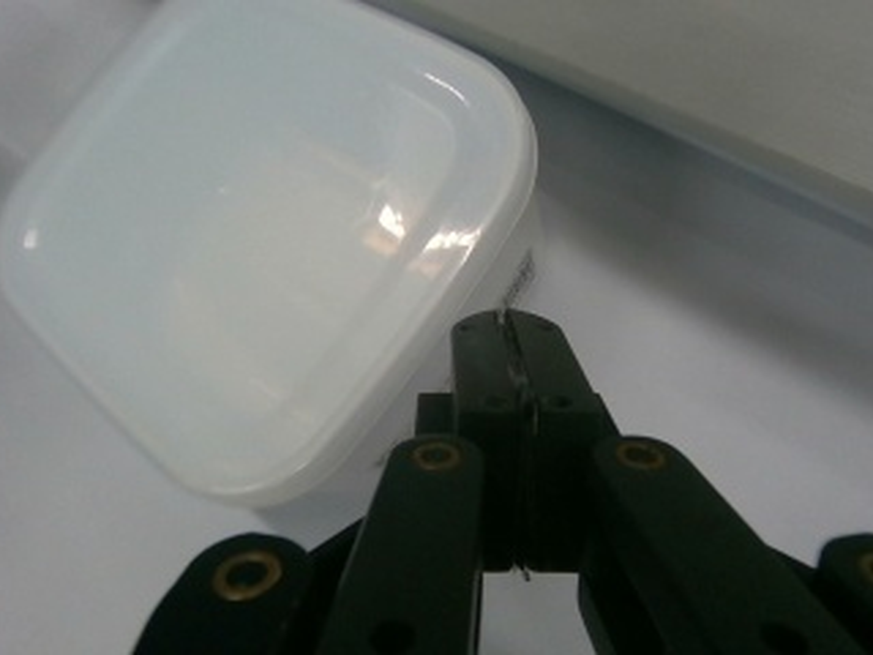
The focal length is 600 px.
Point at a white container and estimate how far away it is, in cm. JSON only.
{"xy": [265, 216], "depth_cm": 13.4}
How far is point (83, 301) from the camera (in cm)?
14.0
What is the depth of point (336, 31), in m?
0.143
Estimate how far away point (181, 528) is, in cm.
18.8
